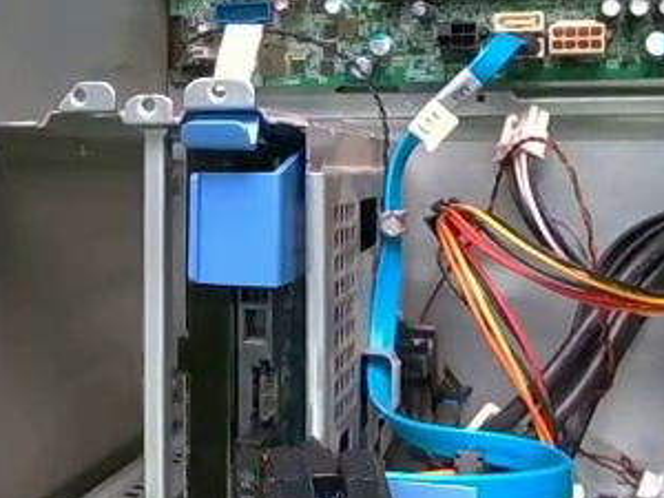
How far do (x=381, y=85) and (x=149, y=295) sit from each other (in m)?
0.156

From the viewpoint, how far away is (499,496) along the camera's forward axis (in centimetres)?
16.7

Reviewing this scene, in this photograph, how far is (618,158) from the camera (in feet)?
1.057

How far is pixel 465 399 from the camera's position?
34.9 cm

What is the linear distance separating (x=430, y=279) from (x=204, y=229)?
0.517ft

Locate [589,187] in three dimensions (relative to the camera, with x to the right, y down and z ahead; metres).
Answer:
(0.094, -0.023, 0.326)

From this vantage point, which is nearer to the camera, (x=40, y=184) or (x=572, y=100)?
(x=40, y=184)

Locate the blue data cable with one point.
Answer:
(525, 492)

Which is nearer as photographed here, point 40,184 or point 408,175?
point 40,184

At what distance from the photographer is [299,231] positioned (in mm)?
209

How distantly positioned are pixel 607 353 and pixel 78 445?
0.171 metres

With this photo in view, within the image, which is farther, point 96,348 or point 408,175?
point 408,175

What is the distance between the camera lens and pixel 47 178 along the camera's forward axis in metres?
0.271

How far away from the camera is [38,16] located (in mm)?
268

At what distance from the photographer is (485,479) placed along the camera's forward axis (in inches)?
6.48

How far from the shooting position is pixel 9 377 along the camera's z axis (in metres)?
0.254

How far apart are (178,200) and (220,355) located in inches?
1.53

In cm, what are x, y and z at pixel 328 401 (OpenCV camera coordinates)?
(-0.1, 3.7, 21.8)
